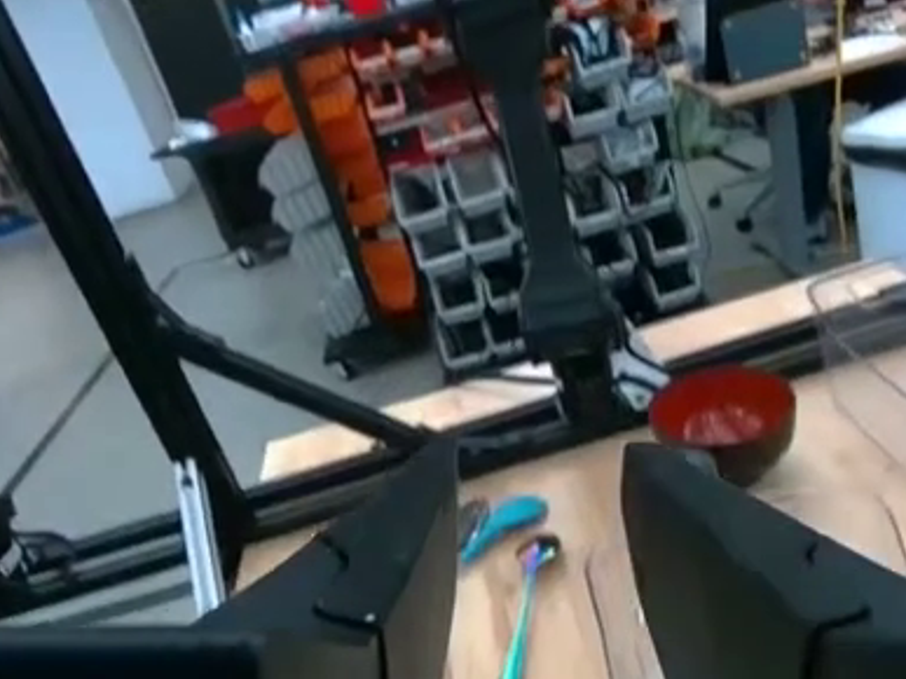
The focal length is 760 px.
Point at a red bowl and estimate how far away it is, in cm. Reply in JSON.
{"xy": [724, 408], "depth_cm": 63.8}
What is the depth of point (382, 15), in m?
2.075
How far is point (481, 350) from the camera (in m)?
2.490
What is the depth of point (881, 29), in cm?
222.9
